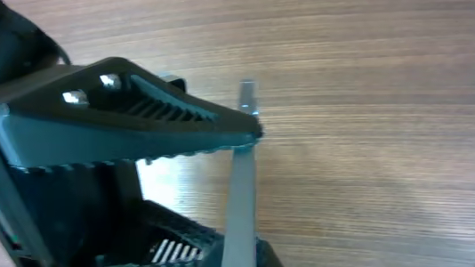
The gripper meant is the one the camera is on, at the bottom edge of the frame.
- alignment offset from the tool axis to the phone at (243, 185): Right 1 mm, then up 20 mm
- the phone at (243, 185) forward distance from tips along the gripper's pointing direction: 10 mm
